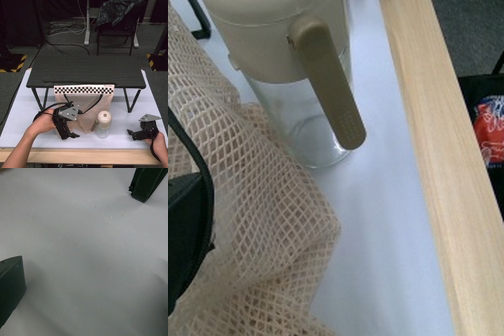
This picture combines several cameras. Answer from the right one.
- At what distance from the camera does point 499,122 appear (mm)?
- That's 348 mm.
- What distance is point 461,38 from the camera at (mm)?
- That's 1087 mm.
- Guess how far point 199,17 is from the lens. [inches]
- Somewhere near 12 in.
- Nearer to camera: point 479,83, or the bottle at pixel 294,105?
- The nearer one is the bottle at pixel 294,105.
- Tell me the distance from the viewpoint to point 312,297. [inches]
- Estimated at 8 in.
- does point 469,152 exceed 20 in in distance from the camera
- No
